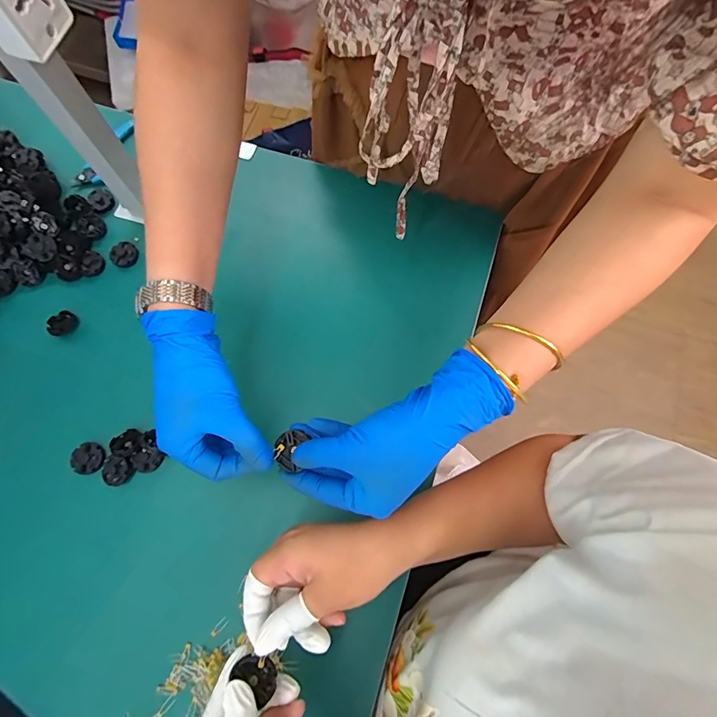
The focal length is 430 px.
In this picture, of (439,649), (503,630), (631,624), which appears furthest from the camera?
(439,649)

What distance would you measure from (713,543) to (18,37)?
1.737 feet

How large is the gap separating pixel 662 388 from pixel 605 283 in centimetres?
129.0

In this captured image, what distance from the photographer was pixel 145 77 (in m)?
0.31

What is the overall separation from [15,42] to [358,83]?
268 mm

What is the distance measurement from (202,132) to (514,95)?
0.24 meters

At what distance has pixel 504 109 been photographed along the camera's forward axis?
0.34m

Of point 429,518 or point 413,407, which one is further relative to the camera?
point 429,518

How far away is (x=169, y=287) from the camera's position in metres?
0.31

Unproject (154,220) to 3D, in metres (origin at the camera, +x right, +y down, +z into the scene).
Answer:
(-0.149, -0.101, 0.313)

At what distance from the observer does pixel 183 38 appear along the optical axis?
0.975 feet

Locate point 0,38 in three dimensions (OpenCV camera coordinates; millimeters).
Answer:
(-251, -225, 301)

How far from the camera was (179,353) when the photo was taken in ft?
0.99

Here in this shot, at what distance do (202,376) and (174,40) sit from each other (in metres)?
0.23

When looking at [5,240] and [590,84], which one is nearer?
[590,84]

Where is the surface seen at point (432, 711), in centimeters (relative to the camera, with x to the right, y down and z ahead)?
(4.8, 23.1, 28.1)

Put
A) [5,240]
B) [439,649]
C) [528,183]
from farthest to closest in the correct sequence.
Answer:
[5,240]
[528,183]
[439,649]

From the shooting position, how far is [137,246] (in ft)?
1.71

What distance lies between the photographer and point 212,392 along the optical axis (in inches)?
12.22

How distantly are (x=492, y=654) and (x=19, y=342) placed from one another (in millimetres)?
557

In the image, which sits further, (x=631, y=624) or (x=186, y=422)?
(x=186, y=422)

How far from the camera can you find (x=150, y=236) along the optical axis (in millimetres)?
317

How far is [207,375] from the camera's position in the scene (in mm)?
310
